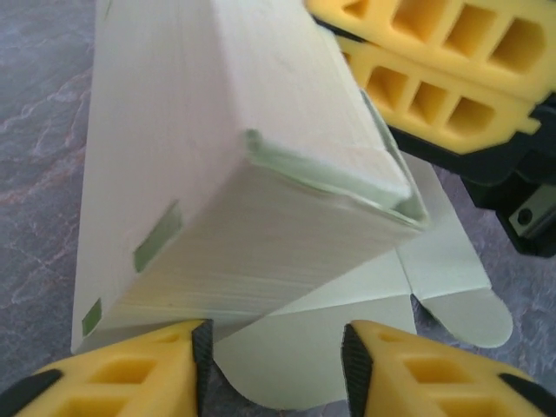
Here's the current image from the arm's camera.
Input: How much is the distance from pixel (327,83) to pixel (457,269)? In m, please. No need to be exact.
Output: about 0.14 m
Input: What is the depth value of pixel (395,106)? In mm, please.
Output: about 95 mm
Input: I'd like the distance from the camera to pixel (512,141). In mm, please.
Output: about 89 mm
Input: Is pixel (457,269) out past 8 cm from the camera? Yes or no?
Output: yes
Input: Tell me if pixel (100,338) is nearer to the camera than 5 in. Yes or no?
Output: yes
